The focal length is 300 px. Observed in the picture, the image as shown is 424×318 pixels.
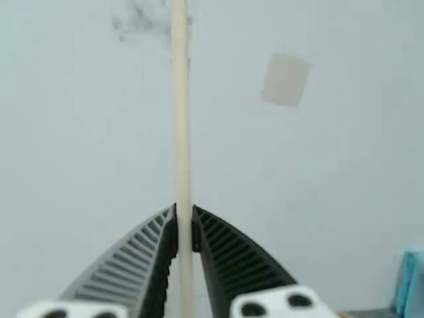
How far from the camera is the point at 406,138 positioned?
43.8 centimetres

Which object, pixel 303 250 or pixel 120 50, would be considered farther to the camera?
pixel 303 250

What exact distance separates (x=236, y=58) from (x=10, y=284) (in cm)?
41.4

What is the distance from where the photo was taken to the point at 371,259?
1.677ft

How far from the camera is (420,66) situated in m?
0.406

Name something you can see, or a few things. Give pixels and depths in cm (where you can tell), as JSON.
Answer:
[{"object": "single chopstick", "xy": [180, 100]}, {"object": "pale wall", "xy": [318, 171], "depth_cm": 42.7}]

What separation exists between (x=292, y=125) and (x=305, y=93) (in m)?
0.043

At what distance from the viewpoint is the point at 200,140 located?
0.379 meters

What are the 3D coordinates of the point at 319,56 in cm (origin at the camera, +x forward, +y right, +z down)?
(37.4, 13.5, -13.0)

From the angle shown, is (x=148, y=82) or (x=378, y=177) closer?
(x=148, y=82)

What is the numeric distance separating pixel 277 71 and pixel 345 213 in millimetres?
248

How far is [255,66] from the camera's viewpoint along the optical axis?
36.2 cm

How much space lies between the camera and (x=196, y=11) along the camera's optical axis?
333 millimetres

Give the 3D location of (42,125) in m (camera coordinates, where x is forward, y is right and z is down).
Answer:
(0.339, -0.190, -0.040)

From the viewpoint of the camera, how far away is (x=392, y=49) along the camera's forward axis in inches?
15.36

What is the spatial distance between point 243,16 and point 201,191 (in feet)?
0.726

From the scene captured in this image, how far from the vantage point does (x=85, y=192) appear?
37.5 centimetres
